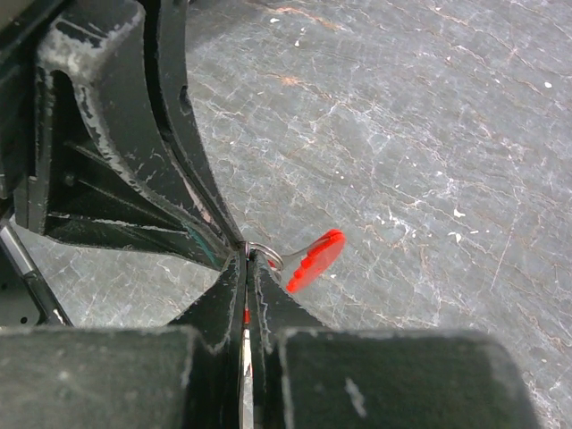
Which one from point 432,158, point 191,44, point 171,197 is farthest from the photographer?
point 191,44

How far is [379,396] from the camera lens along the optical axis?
0.03m

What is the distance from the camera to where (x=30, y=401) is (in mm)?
28

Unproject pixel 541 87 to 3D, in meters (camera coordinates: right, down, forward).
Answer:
(0.285, -0.143, 0.458)

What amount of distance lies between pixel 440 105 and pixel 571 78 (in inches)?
6.21

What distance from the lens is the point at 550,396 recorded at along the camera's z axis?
0.34m

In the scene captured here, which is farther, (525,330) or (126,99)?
(525,330)

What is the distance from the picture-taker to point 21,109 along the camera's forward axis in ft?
0.23

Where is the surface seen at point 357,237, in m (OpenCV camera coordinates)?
(0.067, 0.022, 0.379)

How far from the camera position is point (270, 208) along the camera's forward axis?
385mm

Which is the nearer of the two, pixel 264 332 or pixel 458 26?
pixel 264 332

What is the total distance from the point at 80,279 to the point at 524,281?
41.2 centimetres

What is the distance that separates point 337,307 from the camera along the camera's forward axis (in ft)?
1.16

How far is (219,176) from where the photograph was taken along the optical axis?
39.5cm

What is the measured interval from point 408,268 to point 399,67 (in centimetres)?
23.8

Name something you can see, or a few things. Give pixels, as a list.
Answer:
- keyring (273, 256)

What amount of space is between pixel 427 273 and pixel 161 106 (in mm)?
324

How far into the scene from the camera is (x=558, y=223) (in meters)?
0.40
